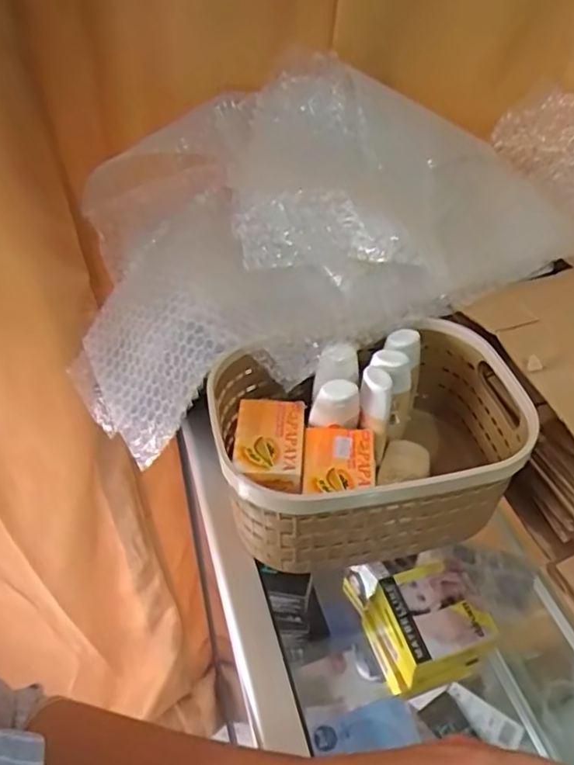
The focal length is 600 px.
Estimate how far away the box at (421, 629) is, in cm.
58.6
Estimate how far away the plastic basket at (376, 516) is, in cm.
45.6
